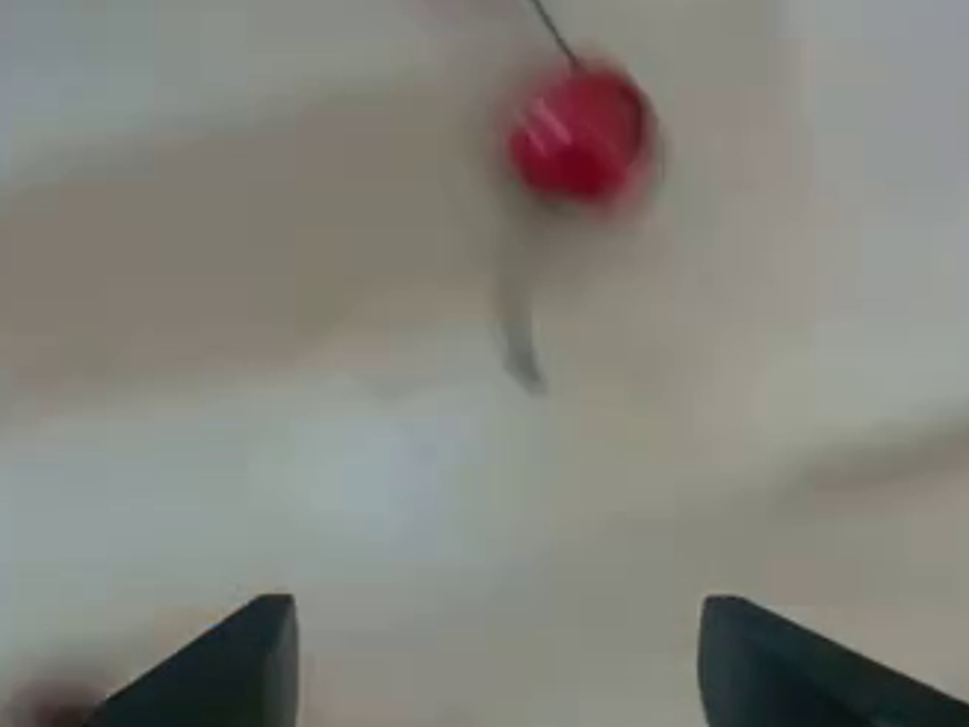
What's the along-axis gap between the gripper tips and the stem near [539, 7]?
8 cm
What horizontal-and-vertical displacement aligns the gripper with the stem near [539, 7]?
1 cm to the right, 7 cm up
